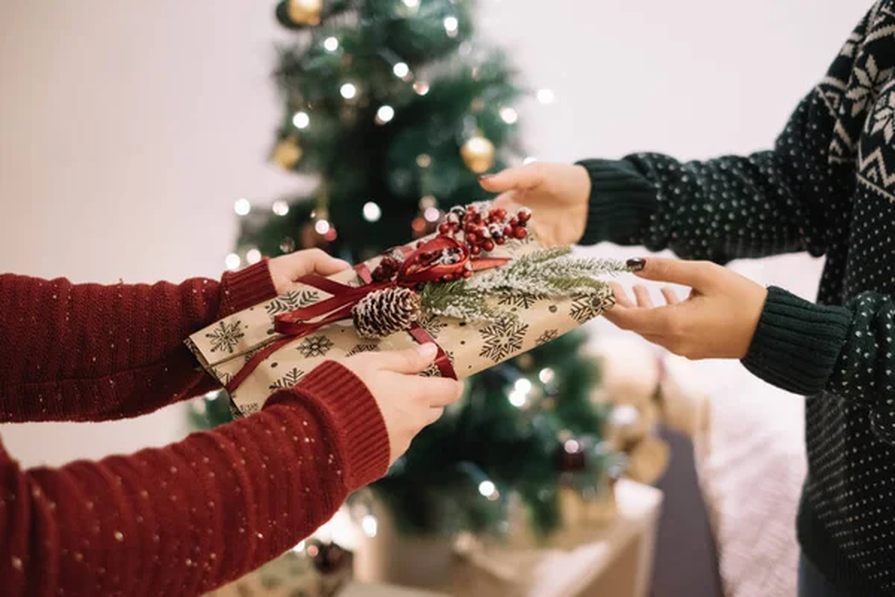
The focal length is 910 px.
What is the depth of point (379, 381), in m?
0.635
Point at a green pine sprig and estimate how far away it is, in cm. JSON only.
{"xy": [519, 282], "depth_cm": 73.4}
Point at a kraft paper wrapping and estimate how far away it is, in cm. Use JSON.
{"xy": [345, 342], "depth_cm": 71.7}
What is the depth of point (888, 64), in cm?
77.1
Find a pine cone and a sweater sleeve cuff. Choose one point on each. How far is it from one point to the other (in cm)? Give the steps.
Pine cone: pixel (387, 312), depth ≈ 68.5 cm
Sweater sleeve cuff: pixel (346, 420), depth ≈ 61.1 cm
Offset across the image ≈ 7.4 cm
Depth offset = 68.5 - 61.1 = 7.4 cm
Straight-line distance = sqrt(offset across the image^2 + depth offset^2) = sqrt(7.4^2 + 7.4^2) = 10.5 cm
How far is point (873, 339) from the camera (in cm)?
70.3
